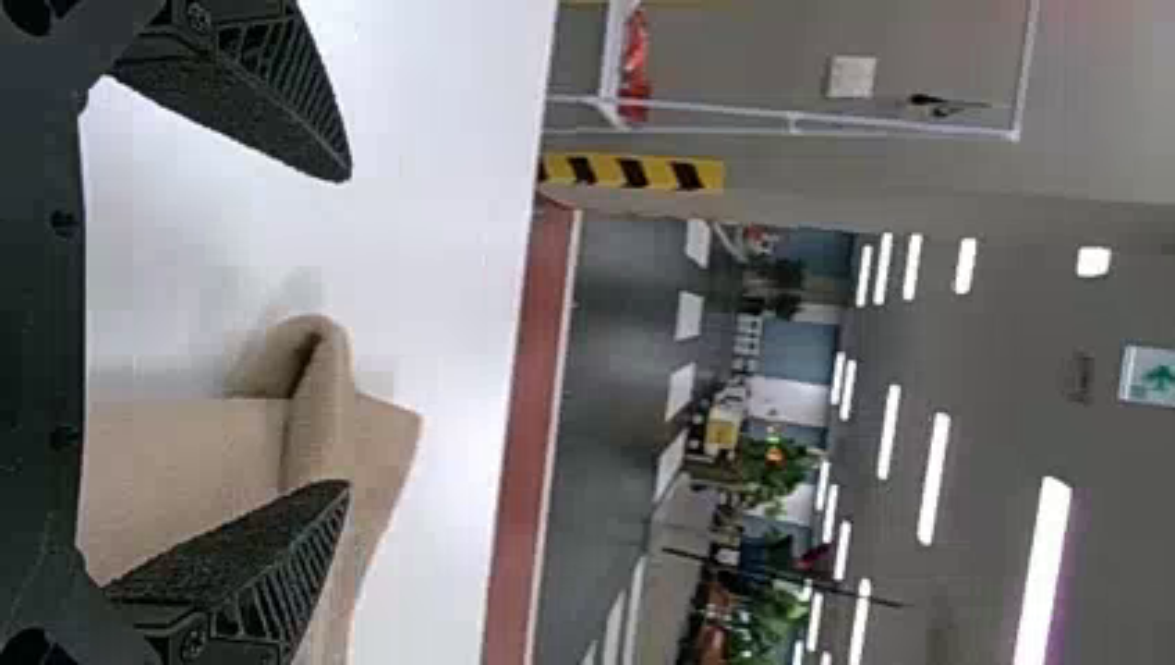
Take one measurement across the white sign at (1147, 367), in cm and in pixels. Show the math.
Real span ~ 22.3 cm
Opposite edges: (1147, 347), (1147, 403)
Apparent span = 403 - 347 = 56 px
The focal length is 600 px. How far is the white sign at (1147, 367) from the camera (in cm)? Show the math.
Distance from the camera = focal length * real span / apparent span = 600 * 22.3 / 56 = 238.9 cm
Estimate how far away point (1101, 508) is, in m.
2.961
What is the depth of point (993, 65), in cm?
173.4
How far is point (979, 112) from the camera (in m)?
1.739
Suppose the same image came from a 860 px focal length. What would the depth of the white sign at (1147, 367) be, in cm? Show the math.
Distance from the camera = focal length * real span / apparent span = 860 * 22.3 / 56 = 342.5 cm
